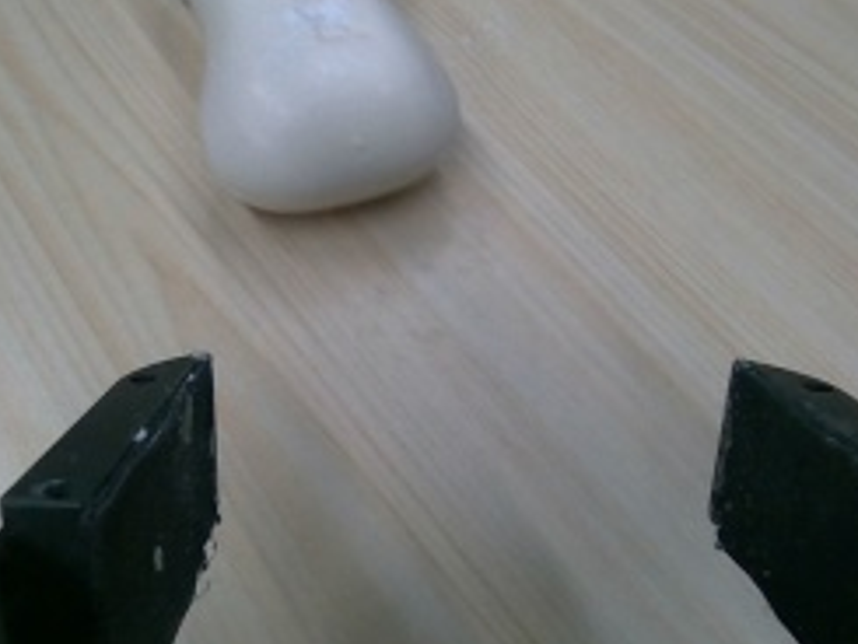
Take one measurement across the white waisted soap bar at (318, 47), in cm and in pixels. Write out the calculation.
Physical size ≈ 4.0 cm
Opposite edges: (205, 78), (408, 24)
Size in the image = √((408 − 205)² + (78 − 24)²) = 210 px
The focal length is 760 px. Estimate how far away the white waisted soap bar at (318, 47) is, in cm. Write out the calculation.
Depth = focal length × physical size ÷ size in the image = 760 × 4.0 ÷ 210 = 14.5 cm
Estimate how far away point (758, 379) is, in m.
0.088
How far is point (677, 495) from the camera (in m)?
0.144
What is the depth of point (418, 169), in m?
0.150
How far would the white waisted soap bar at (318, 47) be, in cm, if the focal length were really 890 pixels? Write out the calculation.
Depth = focal length × physical size ÷ size in the image = 890 × 4.0 ÷ 210 = 17.0 cm
